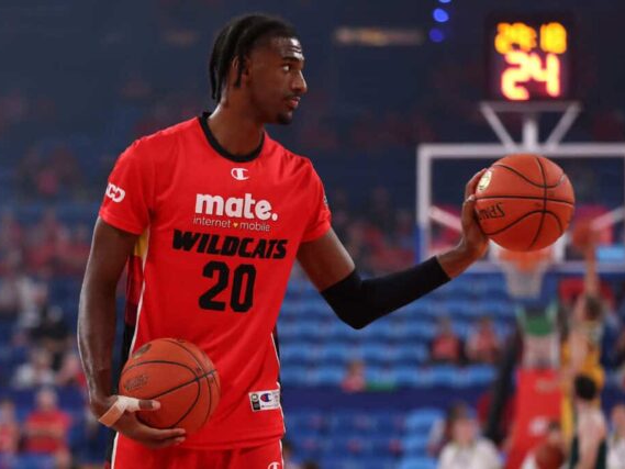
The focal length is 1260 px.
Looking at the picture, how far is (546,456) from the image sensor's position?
865 centimetres

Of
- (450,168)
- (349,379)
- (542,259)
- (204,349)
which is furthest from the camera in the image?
(450,168)

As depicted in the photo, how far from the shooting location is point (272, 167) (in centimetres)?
332

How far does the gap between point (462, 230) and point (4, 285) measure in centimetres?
1356

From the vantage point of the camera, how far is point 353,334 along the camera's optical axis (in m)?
15.7

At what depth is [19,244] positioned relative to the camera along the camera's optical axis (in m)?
17.5

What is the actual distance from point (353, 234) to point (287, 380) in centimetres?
292

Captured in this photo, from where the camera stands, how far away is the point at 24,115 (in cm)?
2111

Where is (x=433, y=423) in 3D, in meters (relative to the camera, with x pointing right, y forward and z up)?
(1.19, 12.34, -1.85)

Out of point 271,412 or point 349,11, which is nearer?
point 271,412

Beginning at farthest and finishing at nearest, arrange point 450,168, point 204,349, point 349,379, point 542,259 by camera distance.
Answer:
point 450,168 > point 349,379 > point 542,259 > point 204,349

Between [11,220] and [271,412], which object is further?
[11,220]

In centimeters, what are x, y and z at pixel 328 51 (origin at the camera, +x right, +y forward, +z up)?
(27, 2025, 296)

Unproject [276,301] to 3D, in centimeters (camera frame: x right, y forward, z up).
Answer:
(-9, 327, -17)

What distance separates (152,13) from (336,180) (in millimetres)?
5089

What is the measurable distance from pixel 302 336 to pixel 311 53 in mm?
6331

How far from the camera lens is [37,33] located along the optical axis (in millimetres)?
21380

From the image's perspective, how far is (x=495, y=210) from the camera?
343cm

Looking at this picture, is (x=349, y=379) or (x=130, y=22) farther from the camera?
(x=130, y=22)

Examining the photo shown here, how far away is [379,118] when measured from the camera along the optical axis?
65.5 feet

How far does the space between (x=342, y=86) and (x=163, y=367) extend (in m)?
17.6

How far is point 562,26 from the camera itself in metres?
8.90

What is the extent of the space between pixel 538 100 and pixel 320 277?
5.74 meters
